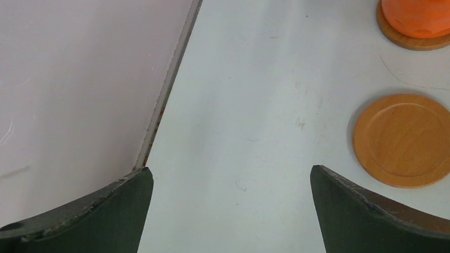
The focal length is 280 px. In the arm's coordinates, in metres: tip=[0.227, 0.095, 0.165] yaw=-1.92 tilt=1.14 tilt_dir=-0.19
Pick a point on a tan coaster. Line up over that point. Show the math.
Tan coaster: pixel (408, 141)
Going straight down, the gripper lands at: (280, 189)
Gap right in the picture ≈ 0.122 m
Gap up in the picture ≈ 0.041 m
Picture right, in the arm's axes = (cos(yaw), sin(yaw)) = (cos(-1.92), sin(-1.92)) = (-0.342, -0.940)
Picture up, in the arm's axes = (-sin(yaw), cos(yaw)) = (0.940, -0.342)
Move = gap right · picture right + gap up · picture up = 0.122 · (-0.342, -0.940) + 0.041 · (0.940, -0.342) = (-0.003, -0.129) m
New position = tip + move = (0.227, 0.095) + (-0.003, -0.129) = (0.224, -0.034) m
Distance to move = √((-0.003)² + (-0.129)²) = 0.129 m
Lined up to begin with (within 0.02 m)? 0.129 ≥ 0.02, so no
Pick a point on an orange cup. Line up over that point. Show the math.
Orange cup: pixel (429, 7)
Going straight down, the gripper lands at: (280, 189)
Gap right in the picture ≈ 0.138 m
Gap up in the picture ≈ 0.136 m
Picture right, in the arm's axes = (cos(yaw), sin(yaw)) = (cos(-1.92), sin(-1.92)) = (-0.342, -0.940)
Picture up, in the arm's axes = (-sin(yaw), cos(yaw)) = (0.940, -0.342)
Move = gap right · picture right + gap up · picture up = 0.138 · (-0.342, -0.940) + 0.136 · (0.940, -0.342) = (0.081, -0.176) m
New position = tip + move = (0.227, 0.095) + (0.081, -0.176) = (0.308, -0.081) m
Distance to move = √(0.081² + (-0.176)²) = 0.194 m
Lined up to begin with (within 0.02 m)? 0.194 ≥ 0.02, so no
